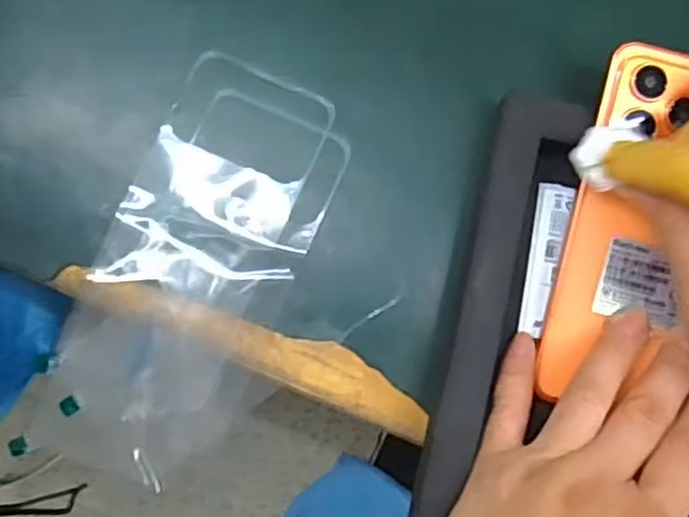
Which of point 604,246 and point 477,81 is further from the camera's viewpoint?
point 477,81

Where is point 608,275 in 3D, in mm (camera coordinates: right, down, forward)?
(117, 7, 315)

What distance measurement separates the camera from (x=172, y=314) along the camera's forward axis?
1.116 feet

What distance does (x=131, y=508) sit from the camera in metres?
1.078

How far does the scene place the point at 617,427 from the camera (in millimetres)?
286

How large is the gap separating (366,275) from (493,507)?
112mm

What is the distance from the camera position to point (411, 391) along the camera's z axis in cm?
33.4

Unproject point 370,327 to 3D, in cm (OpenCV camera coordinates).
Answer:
(1.2, 3.1, 33.5)

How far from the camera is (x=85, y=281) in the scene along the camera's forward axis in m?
0.344

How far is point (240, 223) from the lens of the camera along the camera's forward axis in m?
0.344

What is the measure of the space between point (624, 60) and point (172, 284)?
0.227m

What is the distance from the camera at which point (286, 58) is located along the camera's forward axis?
1.156ft

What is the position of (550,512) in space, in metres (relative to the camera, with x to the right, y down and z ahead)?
(0.077, 0.094, 0.273)

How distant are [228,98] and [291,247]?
0.079m

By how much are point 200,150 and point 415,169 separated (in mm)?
104

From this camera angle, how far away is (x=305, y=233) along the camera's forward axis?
1.125ft

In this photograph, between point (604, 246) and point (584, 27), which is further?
point (584, 27)

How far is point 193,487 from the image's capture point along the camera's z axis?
1054 millimetres

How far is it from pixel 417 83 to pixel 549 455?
17.9 cm

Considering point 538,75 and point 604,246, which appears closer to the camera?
point 604,246

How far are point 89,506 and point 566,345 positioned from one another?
3.086ft
